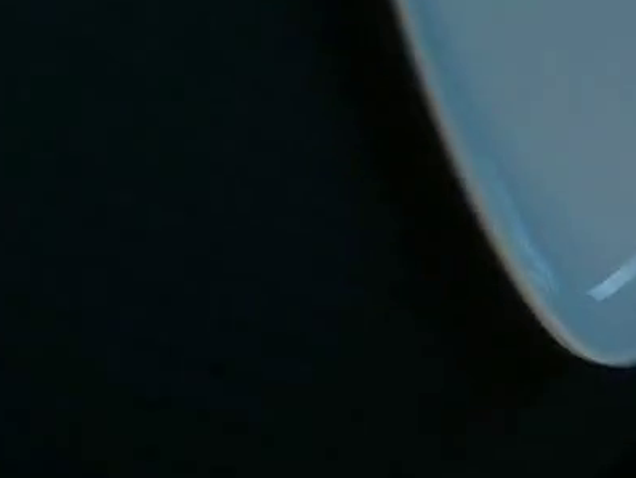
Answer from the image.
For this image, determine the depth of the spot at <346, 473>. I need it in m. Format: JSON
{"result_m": 0.329}
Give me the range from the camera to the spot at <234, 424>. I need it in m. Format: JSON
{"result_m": 0.307}
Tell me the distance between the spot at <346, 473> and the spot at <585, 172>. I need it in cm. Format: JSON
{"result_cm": 10.5}
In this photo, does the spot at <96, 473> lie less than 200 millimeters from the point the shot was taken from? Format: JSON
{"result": false}
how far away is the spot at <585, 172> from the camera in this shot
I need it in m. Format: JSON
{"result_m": 0.376}
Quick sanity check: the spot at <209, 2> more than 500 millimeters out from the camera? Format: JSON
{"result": false}
